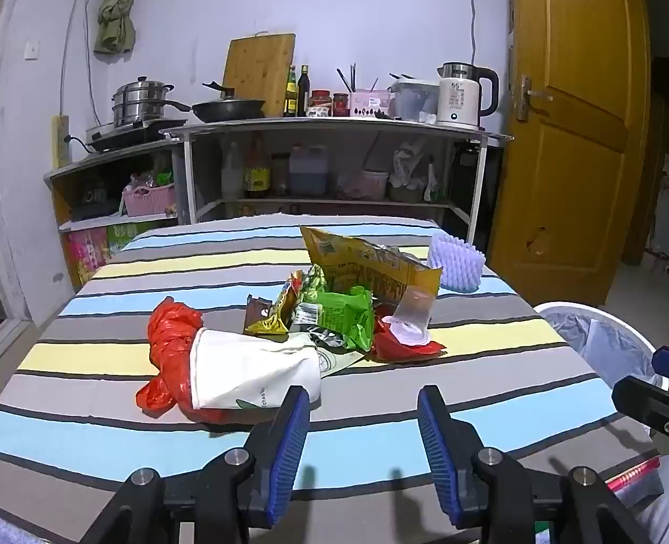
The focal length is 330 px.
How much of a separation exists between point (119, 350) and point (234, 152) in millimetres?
1178

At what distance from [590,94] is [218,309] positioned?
4.905 feet

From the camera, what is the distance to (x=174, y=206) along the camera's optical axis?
1055 mm

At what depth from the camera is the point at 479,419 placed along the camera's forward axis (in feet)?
0.635

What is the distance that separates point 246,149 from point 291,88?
1.078ft

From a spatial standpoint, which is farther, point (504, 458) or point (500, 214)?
point (500, 214)

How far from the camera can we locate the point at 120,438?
0.553ft

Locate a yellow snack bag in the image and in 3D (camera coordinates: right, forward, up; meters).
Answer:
(370, 261), at (0.030, 0.280, 0.009)

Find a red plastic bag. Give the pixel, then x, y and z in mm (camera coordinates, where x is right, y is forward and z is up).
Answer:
(171, 341), at (-117, 209, -46)

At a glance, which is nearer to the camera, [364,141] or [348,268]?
[348,268]

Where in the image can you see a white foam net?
(456, 261)

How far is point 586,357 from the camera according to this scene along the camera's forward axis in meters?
0.409

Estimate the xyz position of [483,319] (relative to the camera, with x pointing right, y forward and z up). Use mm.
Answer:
(154, 312, -47)

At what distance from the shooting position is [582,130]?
37.41 inches

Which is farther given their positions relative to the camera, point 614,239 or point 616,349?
point 614,239

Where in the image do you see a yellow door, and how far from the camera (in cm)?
(566, 123), 94.6 cm

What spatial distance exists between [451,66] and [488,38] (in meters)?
0.603

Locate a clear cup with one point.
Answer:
(413, 317)

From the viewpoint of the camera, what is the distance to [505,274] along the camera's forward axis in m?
1.226

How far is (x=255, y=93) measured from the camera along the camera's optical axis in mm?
1236

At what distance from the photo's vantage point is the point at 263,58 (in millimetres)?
1193

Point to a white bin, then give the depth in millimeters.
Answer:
[595,333], 402 millimeters

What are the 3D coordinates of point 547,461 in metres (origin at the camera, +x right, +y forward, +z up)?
(0.137, 0.152, -0.120)
